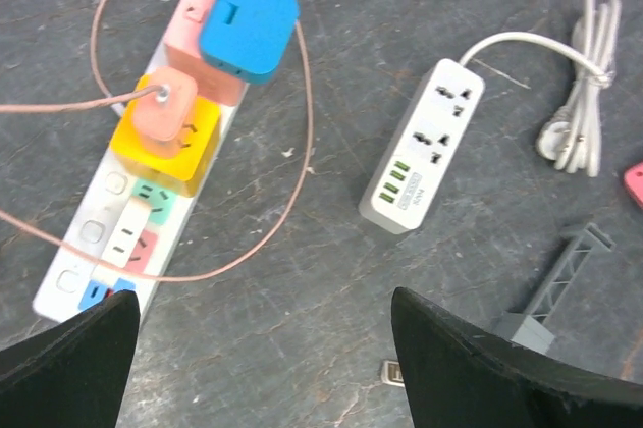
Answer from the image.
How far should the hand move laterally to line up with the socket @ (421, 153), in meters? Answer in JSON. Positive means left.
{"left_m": -0.135}
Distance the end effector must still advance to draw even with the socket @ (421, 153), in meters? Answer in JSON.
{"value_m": 0.222}
